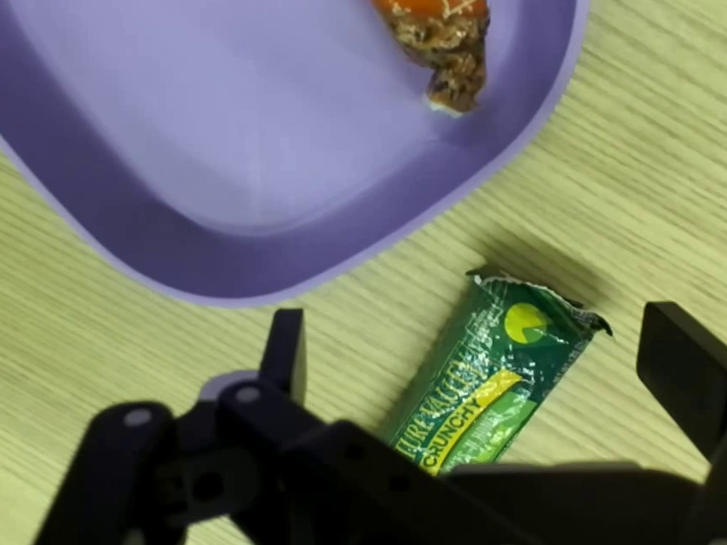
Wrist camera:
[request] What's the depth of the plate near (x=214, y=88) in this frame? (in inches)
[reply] 8.4 in.
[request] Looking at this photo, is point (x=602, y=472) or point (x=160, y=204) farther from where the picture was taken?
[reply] The more distant is point (x=160, y=204).
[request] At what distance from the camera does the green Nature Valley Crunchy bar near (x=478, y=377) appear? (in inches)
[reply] Maybe 8.5 in.
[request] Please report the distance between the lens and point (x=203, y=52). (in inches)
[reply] Roughly 8.2 in from the viewpoint.
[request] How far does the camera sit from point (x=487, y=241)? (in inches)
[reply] Looks like 8.7 in.
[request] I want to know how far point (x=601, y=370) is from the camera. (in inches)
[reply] Roughly 9.2 in.
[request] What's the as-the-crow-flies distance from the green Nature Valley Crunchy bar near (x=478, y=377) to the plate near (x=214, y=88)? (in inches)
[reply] I get 5.3 in.
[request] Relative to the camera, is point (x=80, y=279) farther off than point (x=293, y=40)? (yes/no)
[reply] Yes.
